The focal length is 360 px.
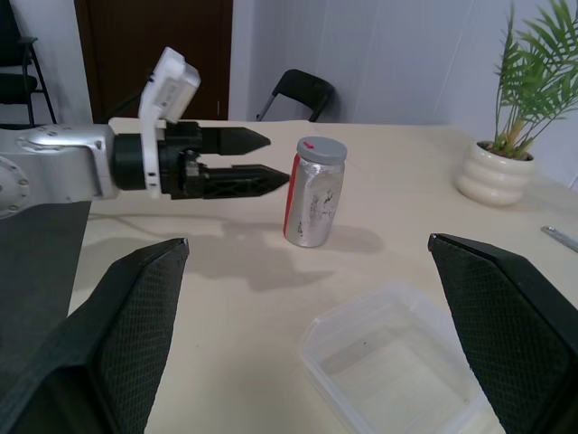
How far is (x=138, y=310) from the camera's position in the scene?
0.069 metres

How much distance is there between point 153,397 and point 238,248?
0.290 meters

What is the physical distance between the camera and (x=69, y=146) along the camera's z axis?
0.856 feet

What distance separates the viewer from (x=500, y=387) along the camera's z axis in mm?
71

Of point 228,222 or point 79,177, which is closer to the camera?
point 79,177

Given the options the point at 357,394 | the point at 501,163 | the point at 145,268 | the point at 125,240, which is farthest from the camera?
the point at 501,163

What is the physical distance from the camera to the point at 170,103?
0.264 metres

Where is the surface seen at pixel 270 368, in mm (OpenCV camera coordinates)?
(-8, 111, 251)

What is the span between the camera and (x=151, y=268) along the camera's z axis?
0.249ft

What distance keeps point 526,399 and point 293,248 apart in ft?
1.034

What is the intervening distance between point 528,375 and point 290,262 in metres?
0.297

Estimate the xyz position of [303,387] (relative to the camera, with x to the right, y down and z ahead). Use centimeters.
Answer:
(1.5, 12.0, 24.2)

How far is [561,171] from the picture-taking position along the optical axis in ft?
2.134

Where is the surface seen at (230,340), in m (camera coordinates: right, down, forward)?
(-0.039, 0.096, 0.266)

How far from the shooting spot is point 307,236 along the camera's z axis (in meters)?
0.375

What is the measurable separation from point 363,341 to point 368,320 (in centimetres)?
2.3

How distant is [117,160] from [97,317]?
24.5 centimetres

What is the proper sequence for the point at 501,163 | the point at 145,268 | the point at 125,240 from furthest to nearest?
the point at 501,163 > the point at 125,240 > the point at 145,268

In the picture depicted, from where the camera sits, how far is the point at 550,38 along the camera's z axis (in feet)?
1.434

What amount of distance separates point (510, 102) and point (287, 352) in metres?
0.470

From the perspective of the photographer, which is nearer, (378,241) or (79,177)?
(79,177)

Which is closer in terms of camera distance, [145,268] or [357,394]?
[145,268]

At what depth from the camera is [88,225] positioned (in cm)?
36.1
